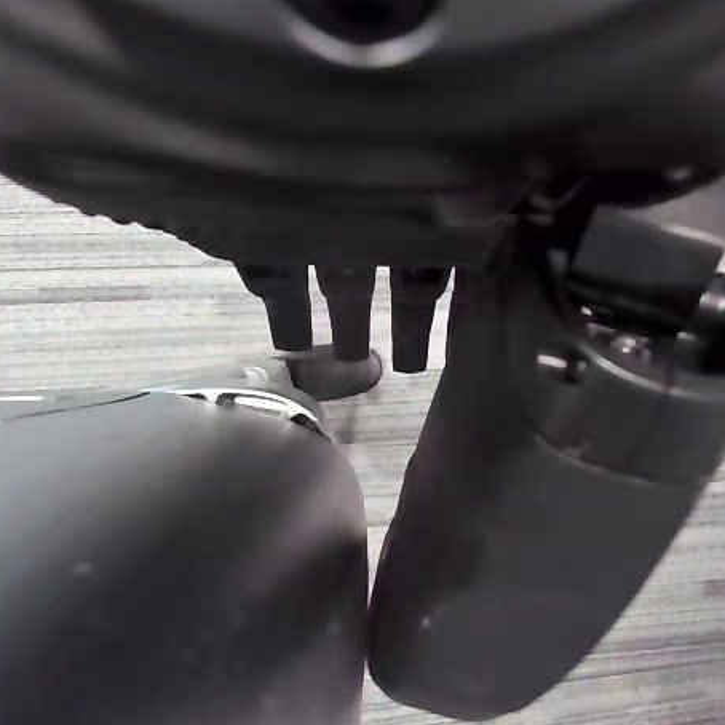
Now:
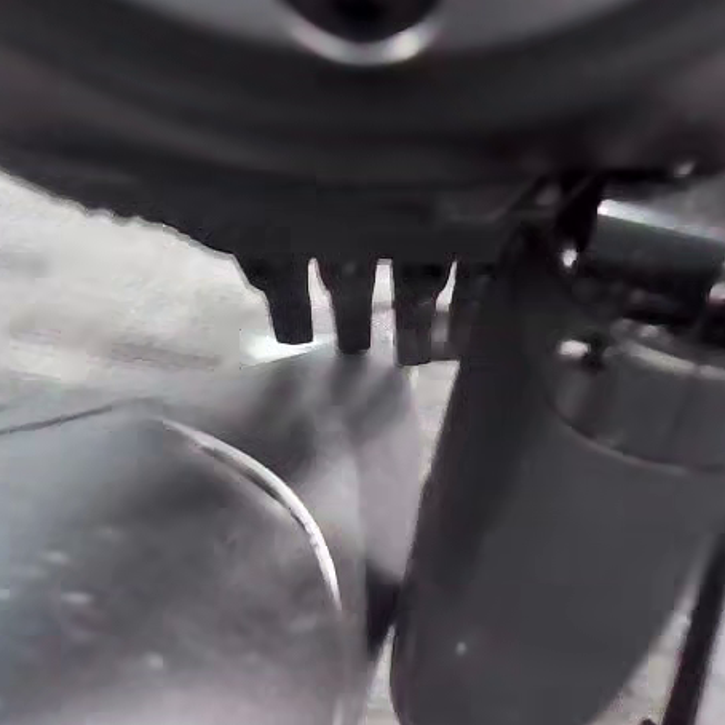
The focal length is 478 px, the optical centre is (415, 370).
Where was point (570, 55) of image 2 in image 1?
on the gripper
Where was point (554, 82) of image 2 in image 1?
on the gripper
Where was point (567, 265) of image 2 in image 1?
on the gripper
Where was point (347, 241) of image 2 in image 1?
on the gripper
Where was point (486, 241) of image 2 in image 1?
on the gripper
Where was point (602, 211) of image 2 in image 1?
on the gripper
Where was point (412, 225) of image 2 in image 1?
on the gripper
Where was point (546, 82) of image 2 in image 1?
on the gripper
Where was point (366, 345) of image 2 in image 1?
on the gripper
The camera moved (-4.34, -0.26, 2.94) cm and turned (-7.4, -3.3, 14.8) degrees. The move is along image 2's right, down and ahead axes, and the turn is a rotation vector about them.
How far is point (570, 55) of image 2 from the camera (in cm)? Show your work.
In image 1: it moves with the camera, so can't triangulate
Depth ≈ 4.6 cm
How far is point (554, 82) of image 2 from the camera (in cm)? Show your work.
In image 1: it moves with the camera, so can't triangulate
Depth ≈ 4.8 cm
